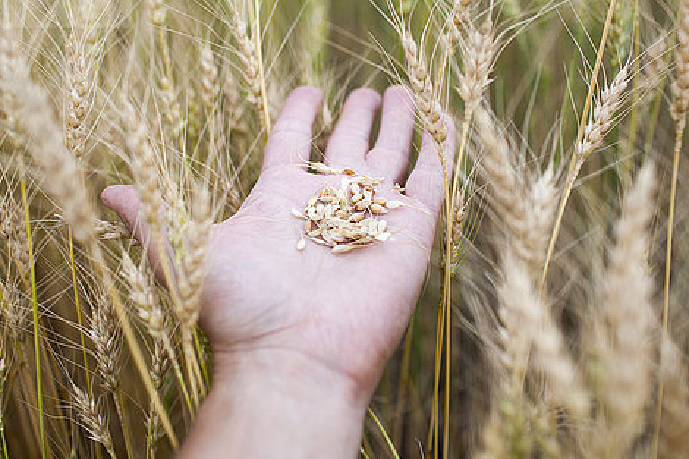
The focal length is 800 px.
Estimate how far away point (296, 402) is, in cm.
24.8
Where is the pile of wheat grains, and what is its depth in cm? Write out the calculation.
Pixel: (346, 213)
Edges: (301, 233), (399, 201)
Size in pixels = √((399 - 301)² + (233 - 201)²) = 103 px
True size ≈ 3.9 cm
Depth = focal length · true size / size in pixels = 800 · 3.9 / 103 = 30.3 cm
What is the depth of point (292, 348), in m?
0.259
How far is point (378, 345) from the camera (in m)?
0.262
